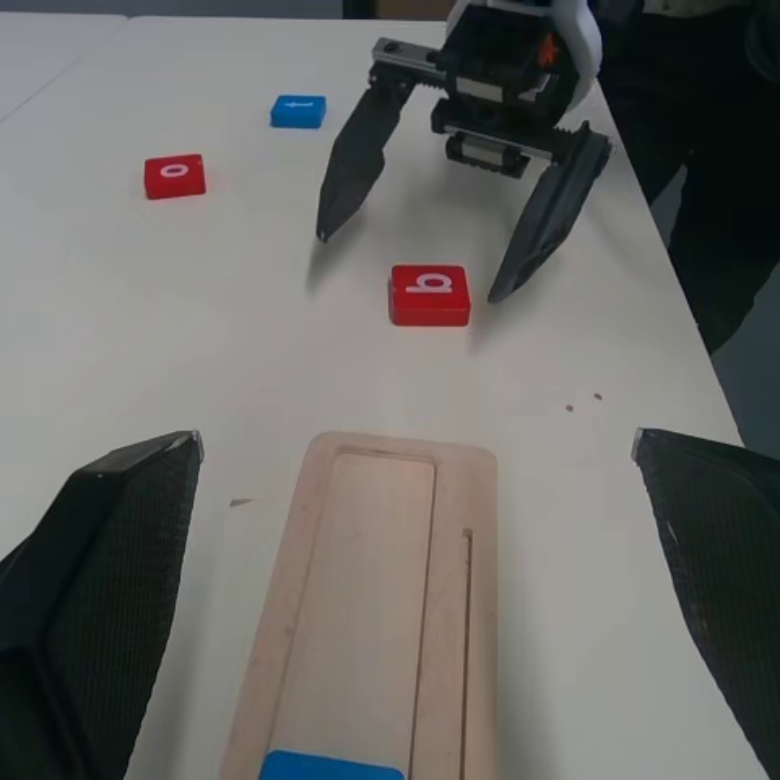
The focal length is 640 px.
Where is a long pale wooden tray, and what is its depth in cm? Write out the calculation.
Location: (372, 665)
Endpoints: (264, 606), (496, 606)
Apparent span = 496 - 264 = 232 px
Physical span ≈ 6.1 cm
Depth = focal length * physical span / apparent span = 640 * 6.1 / 232 = 16.8 cm
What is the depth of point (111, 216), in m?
0.32
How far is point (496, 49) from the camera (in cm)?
23.1
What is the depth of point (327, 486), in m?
0.20
